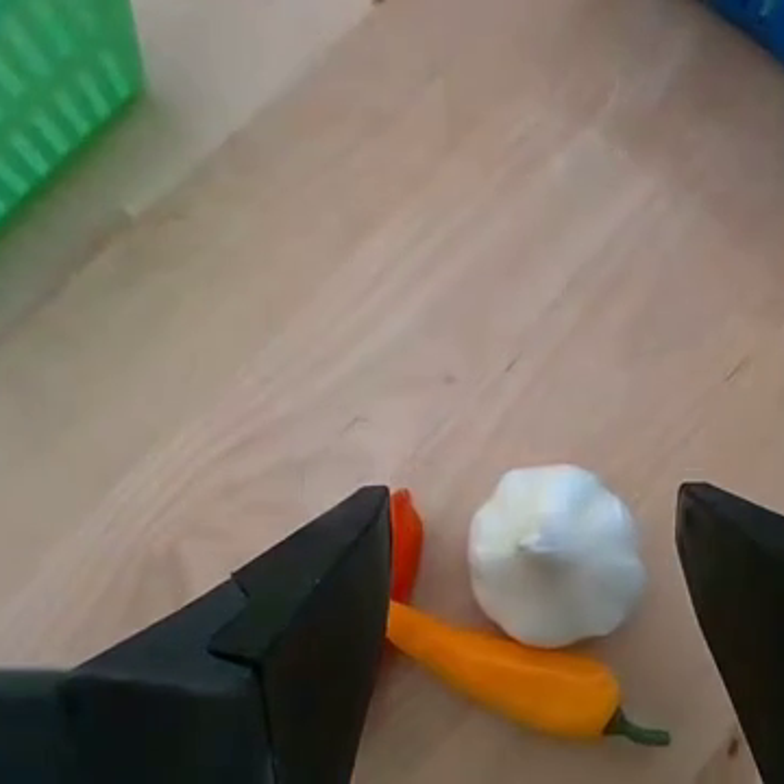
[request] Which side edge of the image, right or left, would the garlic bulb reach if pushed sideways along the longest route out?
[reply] Left
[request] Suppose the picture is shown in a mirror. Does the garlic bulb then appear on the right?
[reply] No
